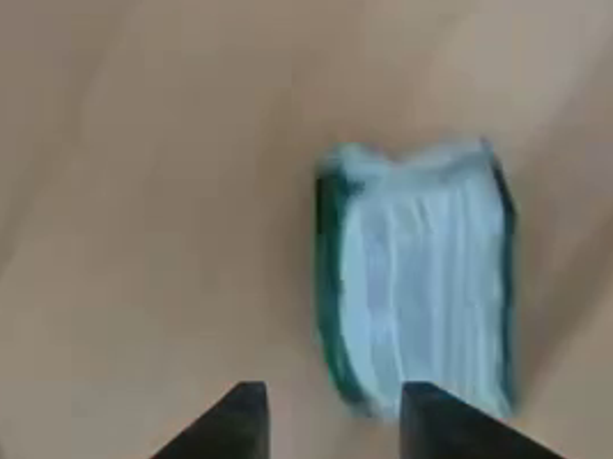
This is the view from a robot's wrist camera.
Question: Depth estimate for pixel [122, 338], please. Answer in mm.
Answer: 132 millimetres

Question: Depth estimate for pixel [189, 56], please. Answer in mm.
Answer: 123 millimetres

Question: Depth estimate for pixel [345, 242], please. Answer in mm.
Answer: 124 millimetres

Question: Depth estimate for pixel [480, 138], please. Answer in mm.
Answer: 127 millimetres

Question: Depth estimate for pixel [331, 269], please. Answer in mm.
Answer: 125 millimetres

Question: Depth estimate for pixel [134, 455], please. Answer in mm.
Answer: 136 millimetres

